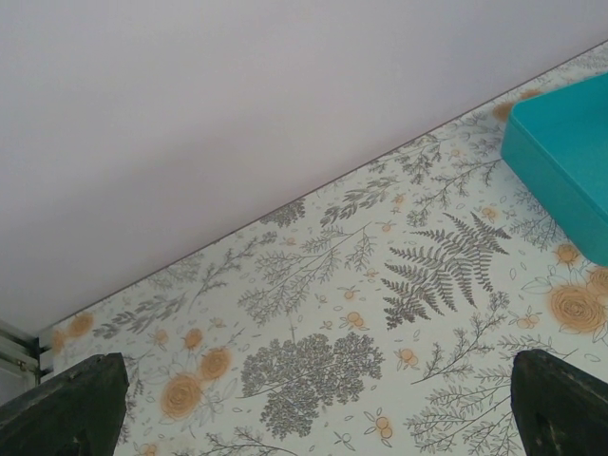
Report the depth value at the spot at (x=388, y=381). I need it in cm. Leave out the unit.
35.1

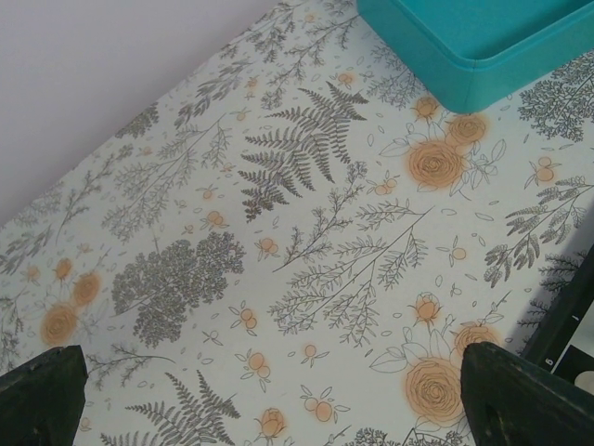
Report the depth value at the spot at (x=389, y=201). I need it in cm. Leave out the unit.
33.4

